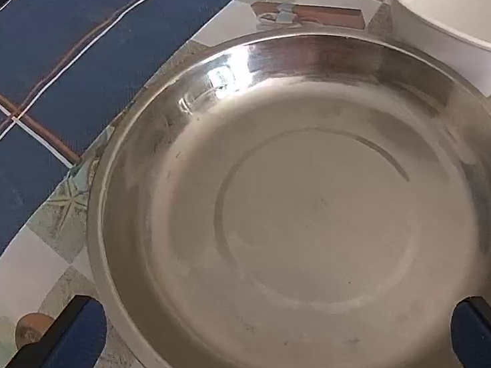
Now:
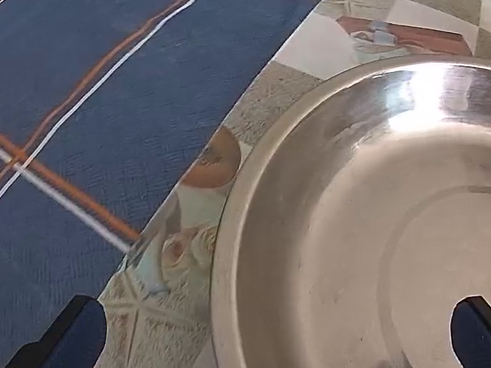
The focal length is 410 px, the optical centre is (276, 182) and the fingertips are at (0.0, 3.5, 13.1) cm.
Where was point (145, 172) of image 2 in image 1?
[92, 119]
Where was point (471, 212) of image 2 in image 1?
[310, 146]
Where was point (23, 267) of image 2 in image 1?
[9, 181]
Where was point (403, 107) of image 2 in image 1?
[266, 68]
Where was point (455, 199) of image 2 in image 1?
[299, 136]
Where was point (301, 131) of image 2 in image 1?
[174, 87]
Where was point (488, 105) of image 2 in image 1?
[344, 65]
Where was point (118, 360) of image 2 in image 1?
[53, 232]
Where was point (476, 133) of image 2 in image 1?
[335, 87]
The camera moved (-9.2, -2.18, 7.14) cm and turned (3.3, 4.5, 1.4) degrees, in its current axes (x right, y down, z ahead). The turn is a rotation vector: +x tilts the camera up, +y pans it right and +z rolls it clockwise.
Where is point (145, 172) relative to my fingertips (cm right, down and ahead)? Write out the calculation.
Match in image 1: (92, 119)
Lens distortion: too large to triangulate
Depth: about 19.1 cm
Right of the camera: about -6.3 cm
Down from the camera: about -0.5 cm
From the fingertips = (right, down, depth) - fingertips = (-6.3, -0.5, 19.1) - (0.0, 3.5, 13.1) = (-6.3, -4.0, 6.0) cm
Is that point where the fingertips would close? no
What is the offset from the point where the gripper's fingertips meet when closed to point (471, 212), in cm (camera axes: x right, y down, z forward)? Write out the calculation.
Match in image 1: (310, 146)
Lens distortion: too large to triangulate
Depth: about 17.9 cm
Right of the camera: about 9.3 cm
Down from the camera: about 1.4 cm
From the fingertips = (right, down, depth) - fingertips = (9.3, 1.4, 17.9) - (0.0, 3.5, 13.1) = (9.3, -2.1, 4.8) cm
Is that point where the fingertips would close? no
